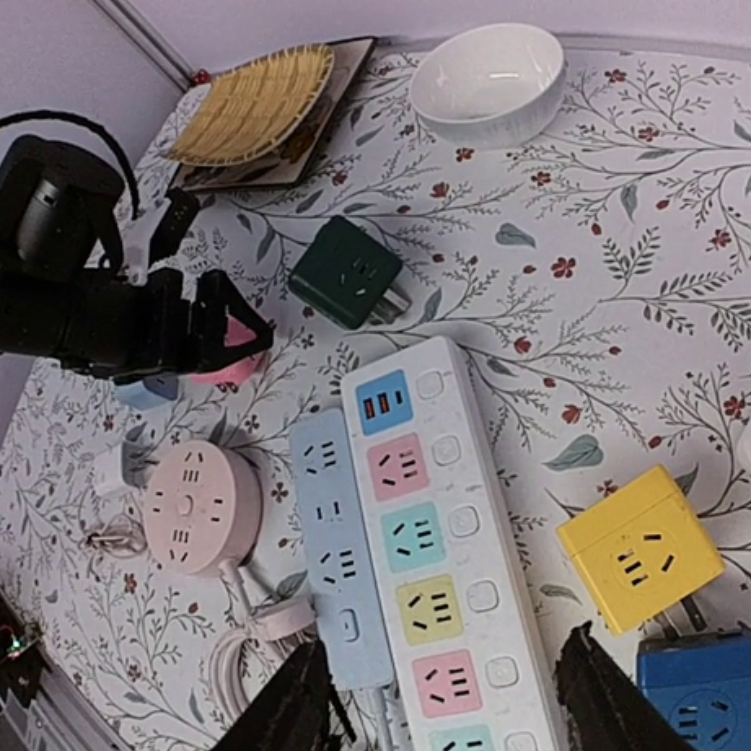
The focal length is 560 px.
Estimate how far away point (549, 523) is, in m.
0.303
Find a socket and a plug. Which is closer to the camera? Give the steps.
Socket: pixel (447, 681), depth: about 26.3 cm
Plug: pixel (346, 274), depth: about 34.6 cm
Compare the depths: 26.3 < 34.6
Answer: socket
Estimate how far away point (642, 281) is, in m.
0.332
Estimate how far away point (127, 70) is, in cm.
63.5
